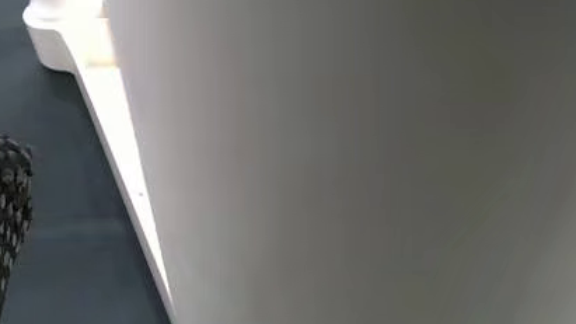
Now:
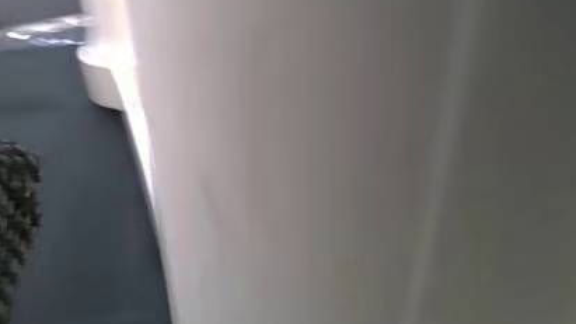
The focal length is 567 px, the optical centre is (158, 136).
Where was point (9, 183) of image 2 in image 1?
on the gripper
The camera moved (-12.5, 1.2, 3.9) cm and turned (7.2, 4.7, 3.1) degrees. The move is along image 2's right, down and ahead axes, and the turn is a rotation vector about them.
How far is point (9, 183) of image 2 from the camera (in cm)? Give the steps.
Same point in image 1: it moves with the camera, so can't triangulate
Depth ≈ 8.3 cm
